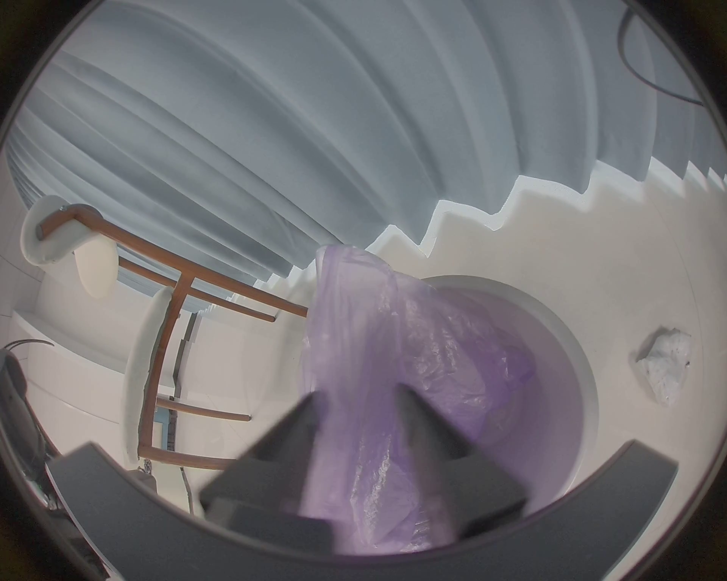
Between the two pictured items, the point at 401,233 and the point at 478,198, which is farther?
the point at 401,233

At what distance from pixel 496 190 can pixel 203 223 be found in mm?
824

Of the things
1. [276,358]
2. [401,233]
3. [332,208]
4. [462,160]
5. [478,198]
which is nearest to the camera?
[462,160]

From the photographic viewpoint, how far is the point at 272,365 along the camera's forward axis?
0.677m

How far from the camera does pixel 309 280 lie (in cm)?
75.8

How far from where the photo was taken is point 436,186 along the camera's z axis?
1.392 ft

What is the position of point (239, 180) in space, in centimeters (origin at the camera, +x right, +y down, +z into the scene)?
(-26.5, -24.0, 34.7)

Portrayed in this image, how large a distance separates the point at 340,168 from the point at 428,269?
30.8 cm

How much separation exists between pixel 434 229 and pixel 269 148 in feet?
1.383

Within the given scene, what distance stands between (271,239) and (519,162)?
27.96 inches

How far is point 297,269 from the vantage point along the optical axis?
30.72 inches

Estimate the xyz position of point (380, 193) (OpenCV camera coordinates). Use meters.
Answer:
(0.035, -0.179, 0.337)

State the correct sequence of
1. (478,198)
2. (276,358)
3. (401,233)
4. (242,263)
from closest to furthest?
(478,198) < (401,233) < (276,358) < (242,263)

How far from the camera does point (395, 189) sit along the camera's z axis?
1.157 feet

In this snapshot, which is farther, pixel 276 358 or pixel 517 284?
pixel 276 358

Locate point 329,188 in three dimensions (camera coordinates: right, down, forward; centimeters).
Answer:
(-7.3, -23.7, 41.8)

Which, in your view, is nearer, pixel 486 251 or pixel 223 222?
pixel 486 251

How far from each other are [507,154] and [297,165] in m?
0.430

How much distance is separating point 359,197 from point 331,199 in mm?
75

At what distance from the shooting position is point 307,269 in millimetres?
767

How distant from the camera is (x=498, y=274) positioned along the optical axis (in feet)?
1.112

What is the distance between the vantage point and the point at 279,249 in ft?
2.047

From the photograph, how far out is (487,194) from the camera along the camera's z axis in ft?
1.076
